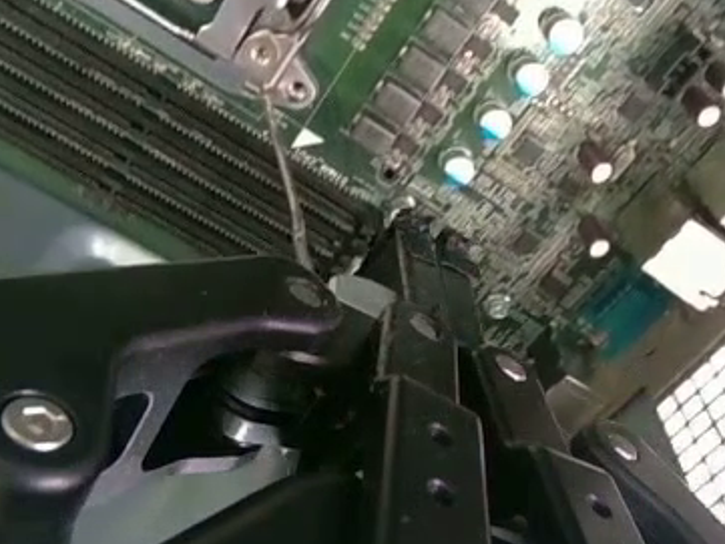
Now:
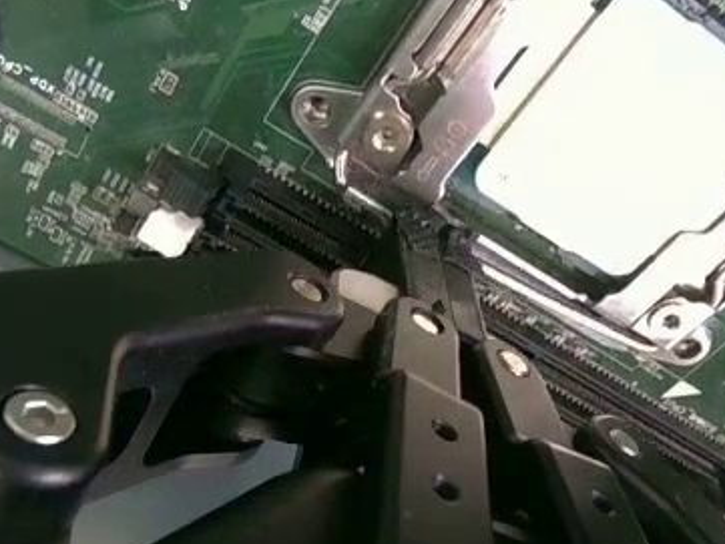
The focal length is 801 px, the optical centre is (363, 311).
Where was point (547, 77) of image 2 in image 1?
out of view
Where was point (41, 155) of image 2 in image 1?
out of view
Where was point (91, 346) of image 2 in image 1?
on the gripper
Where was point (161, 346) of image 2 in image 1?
on the gripper
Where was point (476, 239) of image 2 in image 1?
out of view
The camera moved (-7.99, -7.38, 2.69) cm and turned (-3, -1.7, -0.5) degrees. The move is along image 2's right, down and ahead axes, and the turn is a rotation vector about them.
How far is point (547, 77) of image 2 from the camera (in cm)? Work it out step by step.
Same point in image 1: out of view, so can't triangulate
Depth ≈ 13.2 cm
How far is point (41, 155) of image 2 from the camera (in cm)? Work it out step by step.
Same point in image 1: out of view, so can't triangulate
Depth ≈ 15.4 cm
